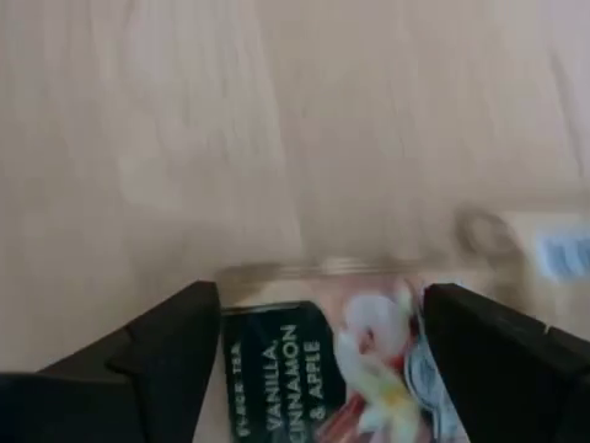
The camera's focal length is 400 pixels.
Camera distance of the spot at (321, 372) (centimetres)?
Around 9.3 cm.
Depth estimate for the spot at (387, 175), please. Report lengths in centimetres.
Around 9.8 cm.
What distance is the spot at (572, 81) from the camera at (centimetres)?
Around 11.0 cm.
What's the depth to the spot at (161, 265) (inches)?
Around 3.4 in.
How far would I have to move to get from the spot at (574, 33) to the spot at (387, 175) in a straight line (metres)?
Around 0.069 m.
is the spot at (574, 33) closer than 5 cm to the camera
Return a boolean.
False
